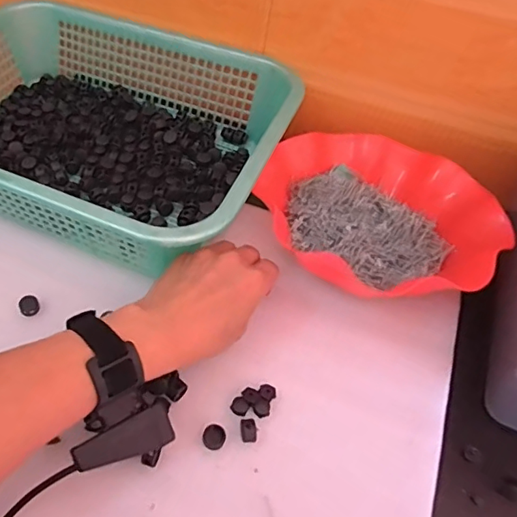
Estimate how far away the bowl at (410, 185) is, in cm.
49.0
